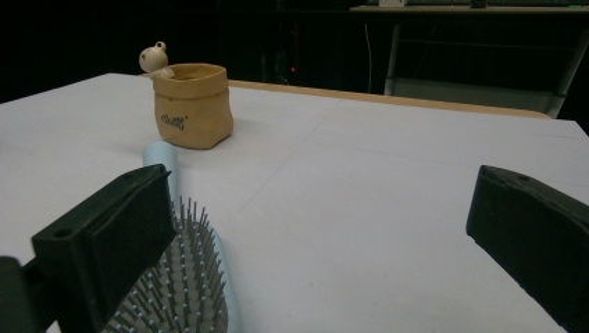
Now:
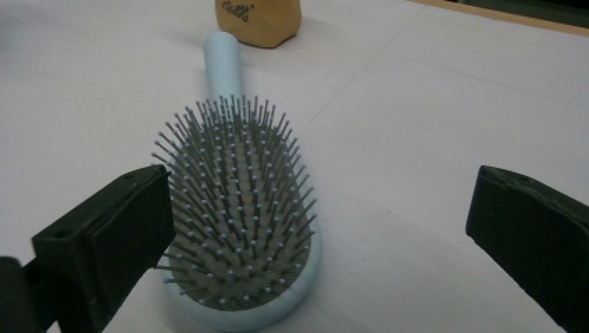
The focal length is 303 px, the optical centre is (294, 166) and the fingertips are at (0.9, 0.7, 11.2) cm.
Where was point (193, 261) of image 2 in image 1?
out of view
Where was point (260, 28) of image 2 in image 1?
[195, 134]
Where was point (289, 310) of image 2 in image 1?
out of view
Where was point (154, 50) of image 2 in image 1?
[98, 162]
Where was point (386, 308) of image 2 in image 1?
out of view
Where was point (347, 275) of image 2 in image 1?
out of view
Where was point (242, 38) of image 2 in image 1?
[181, 143]
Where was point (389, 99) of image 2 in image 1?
[312, 181]
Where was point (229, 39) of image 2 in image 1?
[165, 147]
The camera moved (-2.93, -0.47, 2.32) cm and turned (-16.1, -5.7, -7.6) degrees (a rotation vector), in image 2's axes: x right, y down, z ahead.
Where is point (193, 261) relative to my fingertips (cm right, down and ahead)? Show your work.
Match in image 1: out of view, so can't triangulate
Depth ~ 11.9 cm
Right of the camera = (x - centre x) * depth / focal length = (193 - 294) * 11.9 / 303 = -4.0 cm
Down from the camera = (y - centre y) * depth / focal length = (261 - 166) * 11.9 / 303 = 3.7 cm
From the fingertips = (right, down, depth) - fingertips = (-4.0, 3.7, 11.9) - (0.9, 0.7, 11.2) = (-4.9, 3.0, 0.7) cm
Would the fingertips close on that exact spot? no
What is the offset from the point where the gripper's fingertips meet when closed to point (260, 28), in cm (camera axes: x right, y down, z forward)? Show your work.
Match in image 1: (195, 134)
Lens distortion: small
Corrected for the turn = (195, 134) rotated by (16.1, 5.7, 7.6) degrees = (232, 33)
Disparity in x = 232 - 260 = -28 px
Pixels from centre = 232 - 294 = -62 px
Depth = (focal length * move right - pixels from centre * move ahead) / disparity = (303 * (-2.93) - (-62) * 2.32) / (-28) = (-887.79 - (-143.84)) / (-28) = -743.95 / (-28) = 26.6 cm
Right of the camera = (x - centre x) * depth / focal length = (260 - 294) * 26.6 / 303 = -3.0 cm
Down from the camera = (y - centre y) * depth / focal length = (28 - 166) * 26.6 / 303 = -12.1 cm
From the fingertips = (right, down, depth) - fingertips = (-3.0, -12.1, 26.6) - (0.9, 0.7, 11.2) = (-3.9, -12.8, 15.4) cm
Would the fingertips close on that exact spot? no
